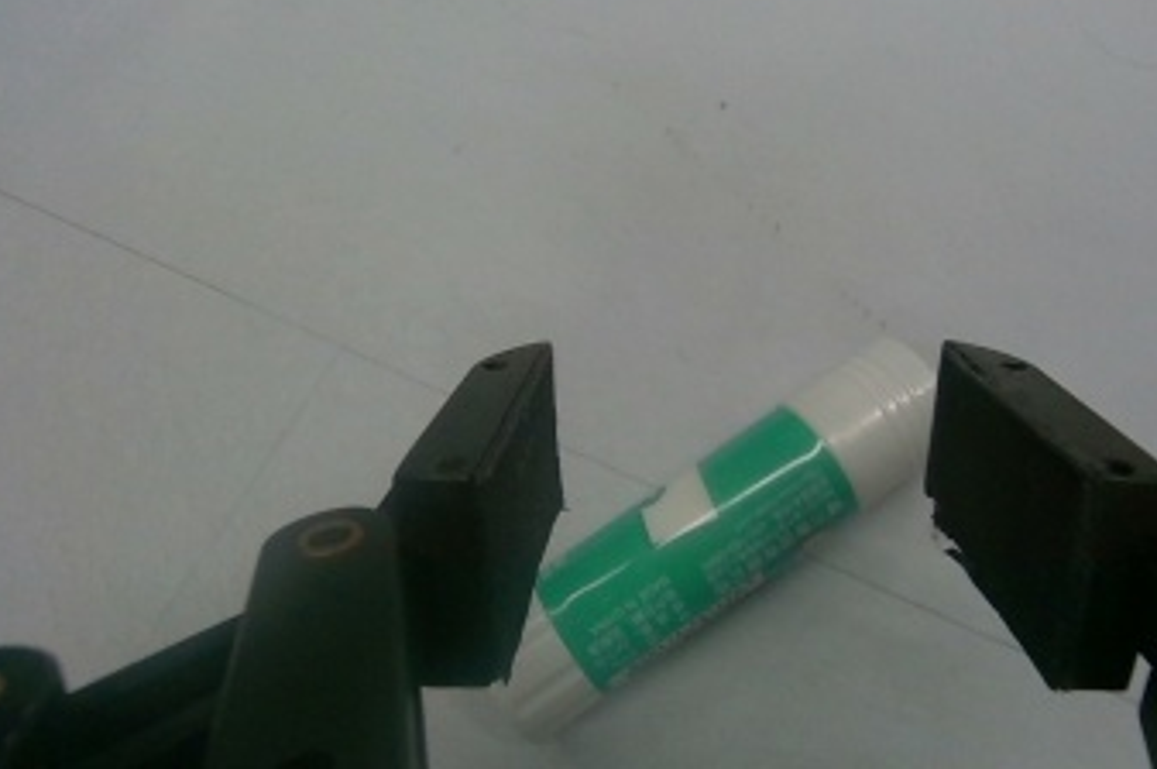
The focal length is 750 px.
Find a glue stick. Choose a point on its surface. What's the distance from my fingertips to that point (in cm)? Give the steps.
Where the fingertips would meet: pixel (737, 399), depth ≈ 11.2 cm
Glue stick: pixel (719, 526), depth ≈ 13.2 cm
Forward = object depth - fingertip depth = 13.2 - 11.2 = 2.0 cm
Right of the fingertips ≈ -0.2 cm
Down from the fingertips ≈ 2.4 cm
Straight-line distance = √(forward² + right² + down²) = √(2.0² + (-0.2)² + 2.4²) = 3.1 cm
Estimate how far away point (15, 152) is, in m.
0.207
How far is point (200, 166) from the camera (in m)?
0.202
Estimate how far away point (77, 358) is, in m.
0.181
